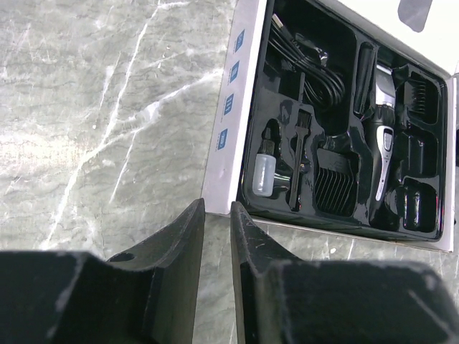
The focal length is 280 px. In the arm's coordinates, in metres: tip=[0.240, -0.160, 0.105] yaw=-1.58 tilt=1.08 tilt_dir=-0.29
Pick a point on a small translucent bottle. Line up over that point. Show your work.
Small translucent bottle: pixel (265, 161)
Spot straight below the gripper: (169, 208)
Offset right in the picture ≈ 0.058 m
Offset up in the picture ≈ 0.036 m
Picture right, in the arm's axes = (cos(yaw), sin(yaw)) = (cos(-1.58), sin(-1.58)) = (-0.009, -1.000)
Picture up, in the arm's axes = (-sin(yaw), cos(yaw)) = (1.000, -0.009)
Move = offset right × picture right + offset up × picture up = 0.058 × (-0.009, -1.000) + 0.036 × (1.000, -0.009) = (0.035, -0.058) m
Target = tip + move = (0.240, -0.160) + (0.035, -0.058) = (0.275, -0.218) m
Length of the move = √(0.035² + (-0.058)²) = 0.068 m
Lined up before the move (within 0.02 m)? 0.068 ≥ 0.02, so no
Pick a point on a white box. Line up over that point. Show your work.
White box: pixel (431, 46)
Spot straight below the gripper: (169, 208)
Offset right in the picture ≈ 0.265 m
Offset up in the picture ≈ 0.180 m
Picture right, in the arm's axes = (cos(yaw), sin(yaw)) = (cos(-1.58), sin(-1.58)) = (-0.009, -1.000)
Picture up, in the arm's axes = (-sin(yaw), cos(yaw)) = (1.000, -0.009)
Move = offset right × picture right + offset up × picture up = 0.265 × (-0.009, -1.000) + 0.180 × (1.000, -0.009) = (0.178, -0.267) m
Target = tip + move = (0.240, -0.160) + (0.178, -0.267) = (0.418, -0.427) m
Length of the move = √(0.178² + (-0.267)²) = 0.321 m
Lined up before the move (within 0.02 m)? 0.321 ≥ 0.02, so no
